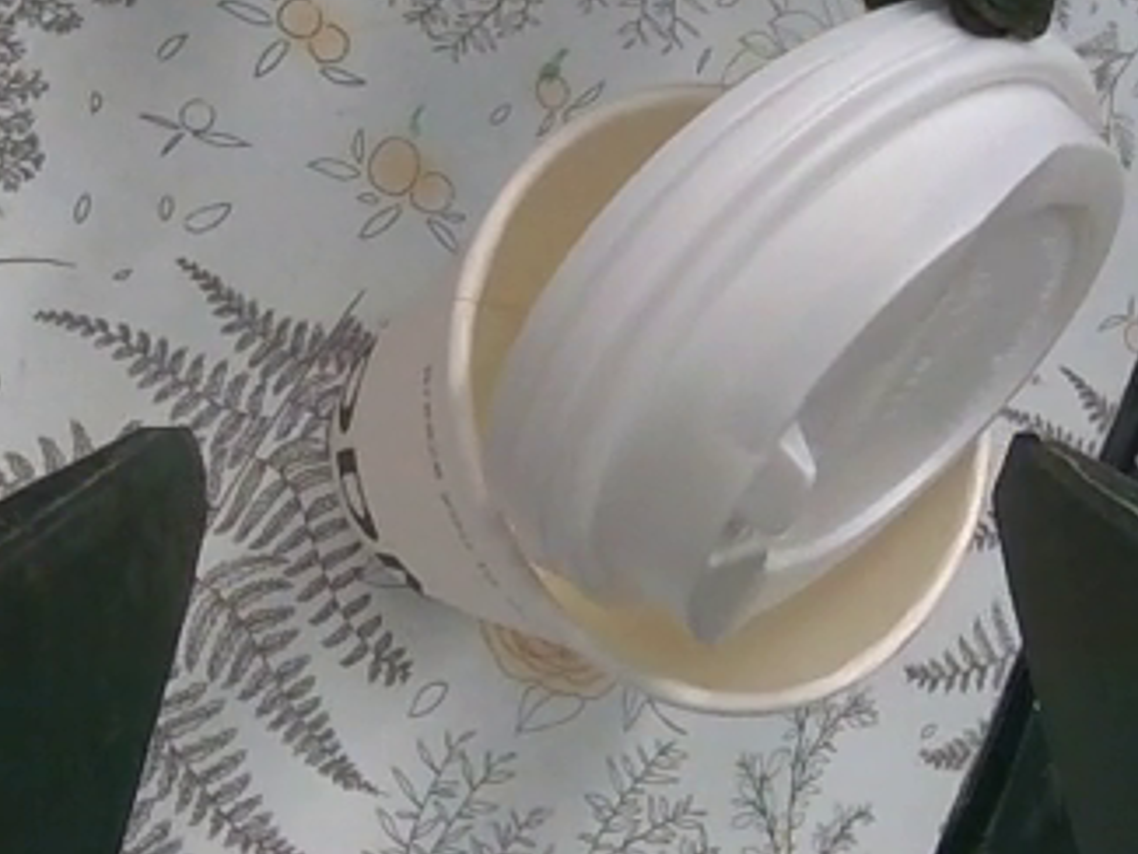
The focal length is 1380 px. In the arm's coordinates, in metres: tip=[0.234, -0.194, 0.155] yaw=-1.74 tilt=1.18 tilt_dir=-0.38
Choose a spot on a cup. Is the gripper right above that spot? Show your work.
Cup: at (768, 670)
Going straight down, the gripper lands at: (600, 465)
Error right in the image ~ 0.041 m
Error up in the image ~ -0.021 m
Image right, in the arm's axes = (cos(yaw), sin(yaw)) = (cos(-1.74), sin(-1.74)) = (-0.168, -0.986)
Image up, in the arm's axes = (-sin(yaw), cos(yaw)) = (0.986, -0.168)
Move = error right * image right + error up * image up = 0.041 * (-0.168, -0.986) + (-0.021) * (0.986, -0.168) = (-0.028, -0.037) m
Goal = tip + move = (0.234, -0.194) + (-0.028, -0.037) = (0.206, -0.231) m
Distance to move = sqrt((-0.028)**2 + (-0.037)**2) = 0.046 m
Lined up (within 0.02 m)? 0.046 >= 0.02, so no
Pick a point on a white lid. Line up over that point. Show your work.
White lid: at (817, 295)
Going straight down, the gripper lands at: (600, 465)
Error right in the image ~ 0.012 m
Error up in the image ~ 0.015 m
Image right, in the arm's axes = (cos(yaw), sin(yaw)) = (cos(-1.74), sin(-1.74)) = (-0.168, -0.986)
Image up, in the arm's axes = (-sin(yaw), cos(yaw)) = (0.986, -0.168)
Move = error right * image right + error up * image up = 0.012 * (-0.168, -0.986) + 0.015 * (0.986, -0.168) = (0.013, -0.014) m
Goal = tip + move = (0.234, -0.194) + (0.013, -0.014) = (0.247, -0.208) m
Distance to move = sqrt(0.013**2 + (-0.014)**2) = 0.019 m
Already lined up (within 0.02 m)? 0.019 < 0.02, so yes
